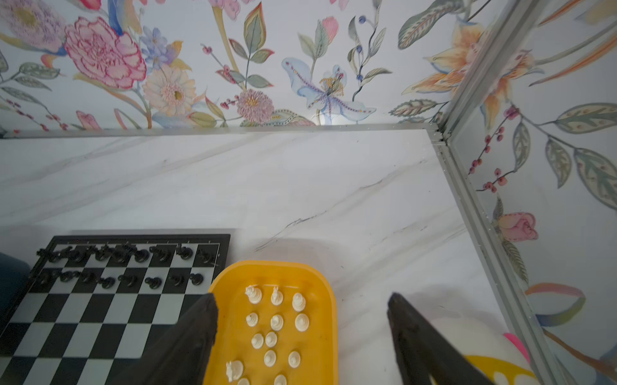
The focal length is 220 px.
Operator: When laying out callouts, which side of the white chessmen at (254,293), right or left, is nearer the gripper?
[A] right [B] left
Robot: [A] right
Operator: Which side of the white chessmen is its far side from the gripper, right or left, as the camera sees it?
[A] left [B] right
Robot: [A] left
